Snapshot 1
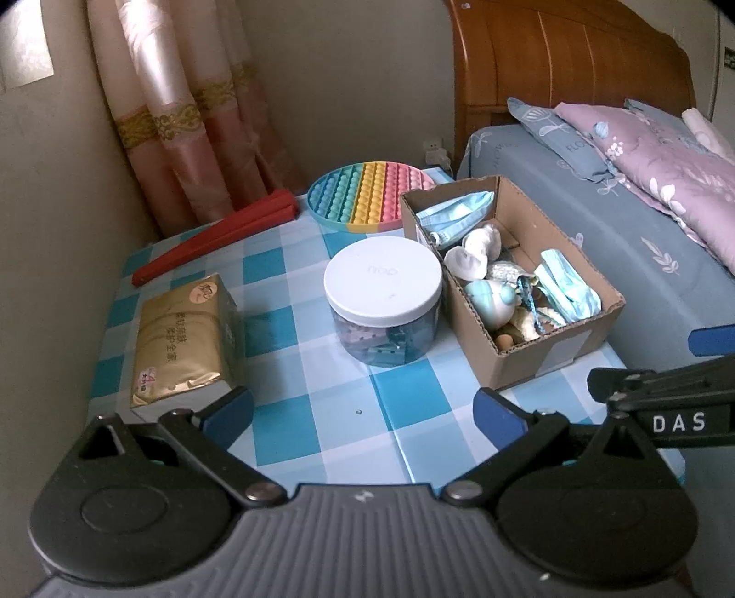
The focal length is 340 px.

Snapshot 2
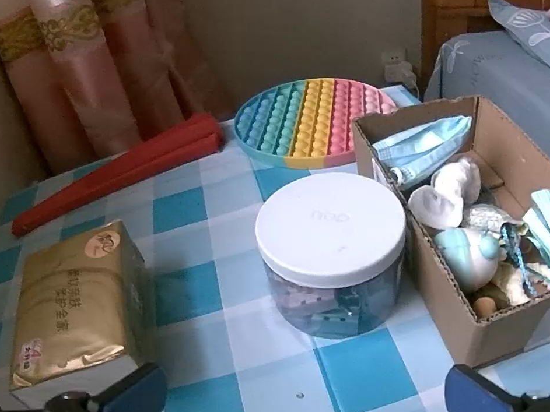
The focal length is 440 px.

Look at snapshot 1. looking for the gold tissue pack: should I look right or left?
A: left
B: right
A

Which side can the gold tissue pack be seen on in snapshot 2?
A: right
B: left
B

